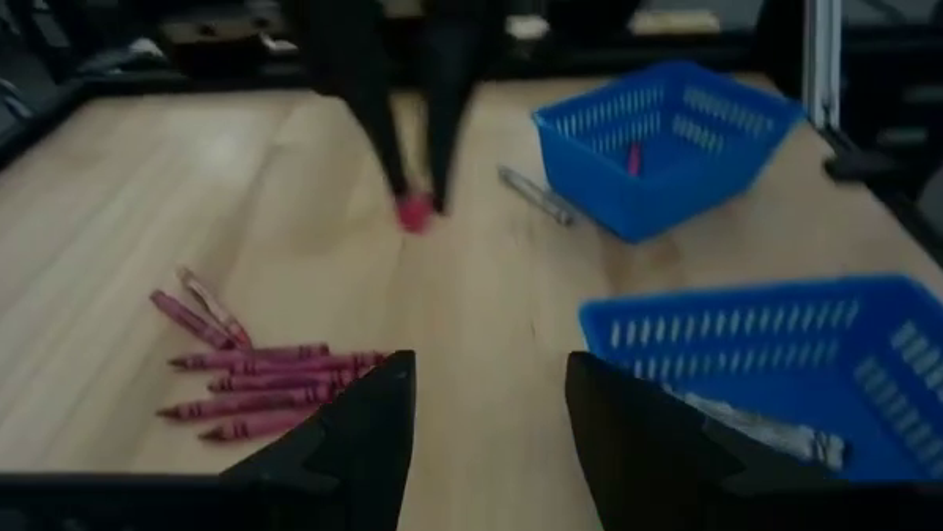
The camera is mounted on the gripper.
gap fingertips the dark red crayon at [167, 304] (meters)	0.28
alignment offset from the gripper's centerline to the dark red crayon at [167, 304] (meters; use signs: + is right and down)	(-0.19, 0.06)
